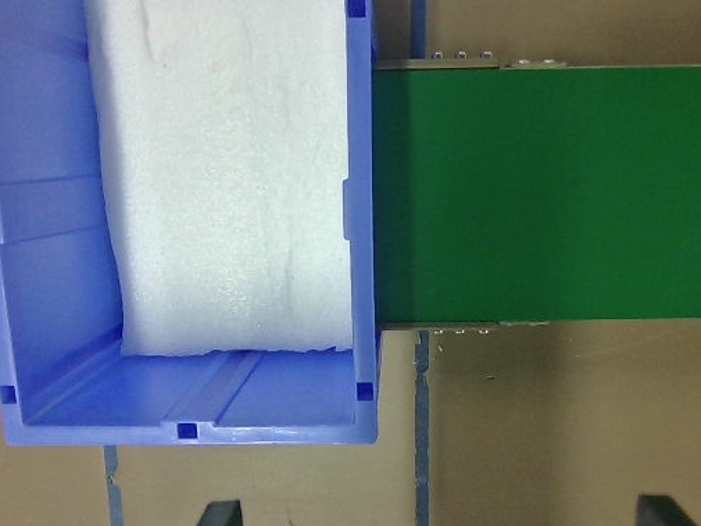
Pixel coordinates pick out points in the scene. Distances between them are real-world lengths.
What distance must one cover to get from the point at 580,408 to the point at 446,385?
0.337 feet

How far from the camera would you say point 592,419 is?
0.473m

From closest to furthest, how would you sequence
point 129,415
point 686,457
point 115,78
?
point 129,415
point 115,78
point 686,457

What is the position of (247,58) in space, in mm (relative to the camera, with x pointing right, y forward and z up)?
(-64, 414, 128)

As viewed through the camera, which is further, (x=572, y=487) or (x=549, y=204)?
(x=572, y=487)

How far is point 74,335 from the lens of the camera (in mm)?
403

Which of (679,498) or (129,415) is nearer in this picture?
(129,415)

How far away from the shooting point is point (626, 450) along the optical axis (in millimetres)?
475

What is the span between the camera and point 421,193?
15.06 inches

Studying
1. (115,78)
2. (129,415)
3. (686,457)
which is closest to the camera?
(129,415)

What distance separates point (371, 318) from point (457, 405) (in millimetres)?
179

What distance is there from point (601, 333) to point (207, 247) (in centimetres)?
28.7

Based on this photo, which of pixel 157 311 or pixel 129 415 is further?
pixel 157 311

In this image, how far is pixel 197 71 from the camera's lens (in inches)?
16.42

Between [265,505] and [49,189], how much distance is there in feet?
0.932

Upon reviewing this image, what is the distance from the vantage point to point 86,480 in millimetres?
510

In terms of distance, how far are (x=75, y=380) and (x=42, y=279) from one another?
69 millimetres

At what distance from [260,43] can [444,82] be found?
12.2 cm

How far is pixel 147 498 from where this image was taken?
0.510 m

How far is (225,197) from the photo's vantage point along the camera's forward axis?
1.403 ft

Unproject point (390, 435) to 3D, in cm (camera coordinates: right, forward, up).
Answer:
(3.1, 48.6, -13.1)

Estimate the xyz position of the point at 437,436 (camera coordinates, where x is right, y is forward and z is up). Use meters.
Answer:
(0.067, 0.483, -0.132)

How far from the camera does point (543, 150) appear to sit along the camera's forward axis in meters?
0.374
